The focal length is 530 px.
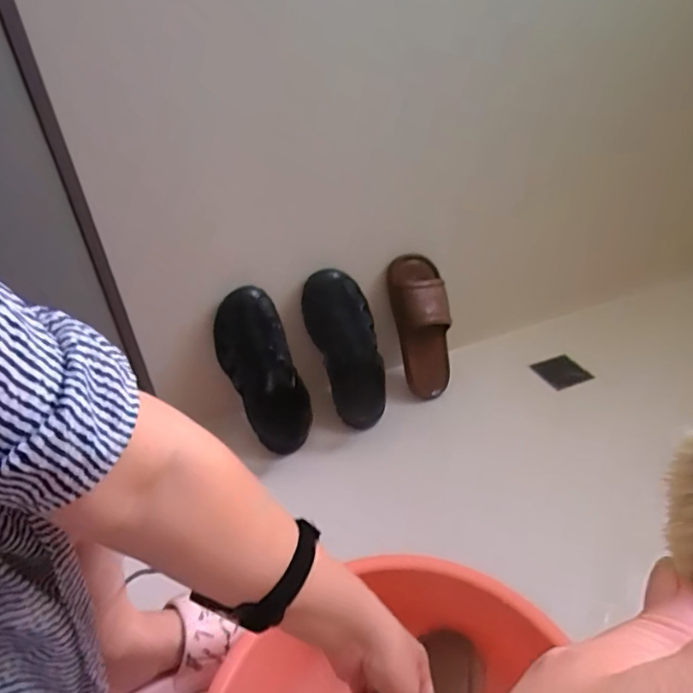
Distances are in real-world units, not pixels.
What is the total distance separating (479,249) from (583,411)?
0.381 metres

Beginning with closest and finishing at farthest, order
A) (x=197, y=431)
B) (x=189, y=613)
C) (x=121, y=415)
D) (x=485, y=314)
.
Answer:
(x=121, y=415) < (x=197, y=431) < (x=189, y=613) < (x=485, y=314)

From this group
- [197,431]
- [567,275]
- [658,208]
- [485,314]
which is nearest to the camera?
[197,431]

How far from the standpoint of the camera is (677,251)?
1082mm

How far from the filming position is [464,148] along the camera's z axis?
0.763 meters

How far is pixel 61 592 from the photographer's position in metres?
0.355

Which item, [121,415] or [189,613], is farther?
[189,613]

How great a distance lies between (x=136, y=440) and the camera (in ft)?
1.008

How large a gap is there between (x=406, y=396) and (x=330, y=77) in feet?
2.761

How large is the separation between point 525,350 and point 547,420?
0.192 meters

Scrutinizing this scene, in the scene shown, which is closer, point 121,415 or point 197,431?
point 121,415

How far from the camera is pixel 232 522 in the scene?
34.3 centimetres

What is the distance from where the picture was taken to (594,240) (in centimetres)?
104.0

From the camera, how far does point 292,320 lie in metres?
1.049

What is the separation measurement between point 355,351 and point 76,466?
681 mm

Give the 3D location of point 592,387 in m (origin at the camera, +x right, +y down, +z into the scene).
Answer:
(0.487, 0.081, 1.056)

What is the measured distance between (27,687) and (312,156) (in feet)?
1.589

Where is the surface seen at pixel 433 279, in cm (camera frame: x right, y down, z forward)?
(16.6, -12.8, 101.6)

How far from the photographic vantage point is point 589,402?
1.039 meters

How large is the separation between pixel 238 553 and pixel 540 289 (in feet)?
3.403

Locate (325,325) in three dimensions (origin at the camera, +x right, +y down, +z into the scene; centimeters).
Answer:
(-3.7, -3.7, 93.7)

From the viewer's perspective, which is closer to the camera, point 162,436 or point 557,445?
point 162,436

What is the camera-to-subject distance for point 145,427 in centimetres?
31.5
